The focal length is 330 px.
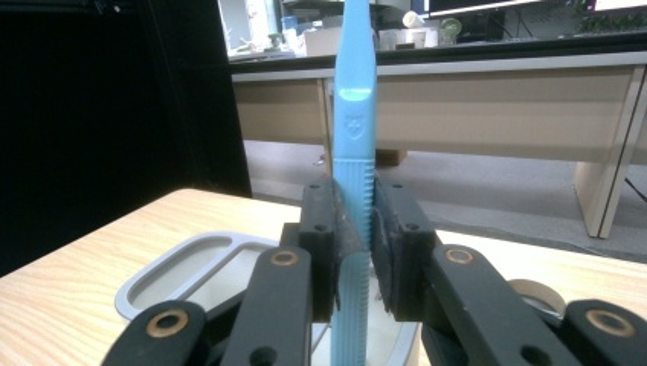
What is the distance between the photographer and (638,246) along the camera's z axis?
4.108ft

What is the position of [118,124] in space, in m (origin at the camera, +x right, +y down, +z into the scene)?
(-0.721, -0.212, 1.165)

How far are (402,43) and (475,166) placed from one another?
94.4cm

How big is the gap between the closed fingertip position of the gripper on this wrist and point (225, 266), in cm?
11.4

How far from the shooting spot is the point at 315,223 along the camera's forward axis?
0.259 ft

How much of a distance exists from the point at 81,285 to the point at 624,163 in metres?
1.560

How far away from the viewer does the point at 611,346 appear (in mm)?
51

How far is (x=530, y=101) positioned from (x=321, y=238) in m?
1.360

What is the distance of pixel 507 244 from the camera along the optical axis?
35.3 centimetres

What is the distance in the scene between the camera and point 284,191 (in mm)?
1976

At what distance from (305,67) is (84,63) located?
28.40 inches

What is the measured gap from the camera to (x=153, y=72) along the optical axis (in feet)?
4.112

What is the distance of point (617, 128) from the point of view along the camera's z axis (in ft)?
3.623

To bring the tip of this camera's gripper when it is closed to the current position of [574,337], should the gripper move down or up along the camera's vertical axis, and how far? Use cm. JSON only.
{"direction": "down", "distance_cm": 1.8}

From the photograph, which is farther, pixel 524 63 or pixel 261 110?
pixel 261 110

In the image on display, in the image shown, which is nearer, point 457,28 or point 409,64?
point 409,64

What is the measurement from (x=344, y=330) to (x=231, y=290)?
0.117 m

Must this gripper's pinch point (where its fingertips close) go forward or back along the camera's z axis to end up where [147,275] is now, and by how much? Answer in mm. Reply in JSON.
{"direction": "forward", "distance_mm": 71}

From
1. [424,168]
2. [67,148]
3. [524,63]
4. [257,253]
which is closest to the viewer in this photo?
[257,253]

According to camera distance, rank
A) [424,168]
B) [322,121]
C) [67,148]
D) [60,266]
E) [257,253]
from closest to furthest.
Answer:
[257,253] < [60,266] < [67,148] < [322,121] < [424,168]

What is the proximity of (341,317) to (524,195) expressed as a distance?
1887 mm

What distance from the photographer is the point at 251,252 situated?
0.210m

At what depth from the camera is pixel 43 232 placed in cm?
99.3

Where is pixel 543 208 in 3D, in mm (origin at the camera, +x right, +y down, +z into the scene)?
(1058, 115, 1568)

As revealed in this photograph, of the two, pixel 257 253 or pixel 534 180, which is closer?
pixel 257 253

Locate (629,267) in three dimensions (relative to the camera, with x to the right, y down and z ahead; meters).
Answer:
(0.285, 0.078, 0.305)

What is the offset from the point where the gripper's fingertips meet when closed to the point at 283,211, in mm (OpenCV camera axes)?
(-64, 30, 359)
